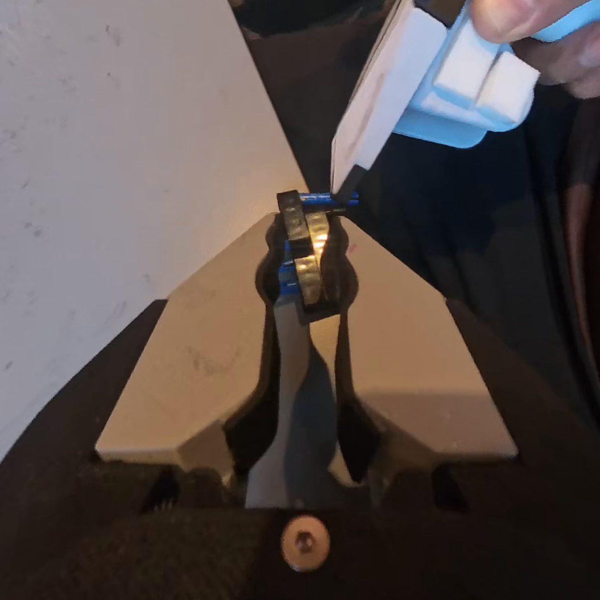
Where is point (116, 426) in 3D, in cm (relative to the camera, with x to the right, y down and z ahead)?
(-3.0, 2.0, 7.1)

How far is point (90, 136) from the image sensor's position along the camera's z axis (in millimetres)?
171

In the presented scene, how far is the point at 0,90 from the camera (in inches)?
7.07

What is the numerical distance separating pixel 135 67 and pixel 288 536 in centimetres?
19.3

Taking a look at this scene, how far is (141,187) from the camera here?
0.165 m

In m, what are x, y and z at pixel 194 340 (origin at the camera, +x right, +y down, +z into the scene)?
(-0.022, 0.007, 0.085)

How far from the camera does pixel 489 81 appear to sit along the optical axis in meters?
0.132

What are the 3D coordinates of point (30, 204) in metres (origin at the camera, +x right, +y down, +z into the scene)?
(-0.113, -0.042, 0.170)

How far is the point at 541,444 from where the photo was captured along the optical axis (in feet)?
0.219

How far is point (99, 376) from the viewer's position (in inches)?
3.10

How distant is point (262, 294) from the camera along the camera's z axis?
0.099 meters

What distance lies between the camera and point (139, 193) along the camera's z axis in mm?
165

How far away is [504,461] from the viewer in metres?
0.065

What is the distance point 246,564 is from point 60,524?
27mm
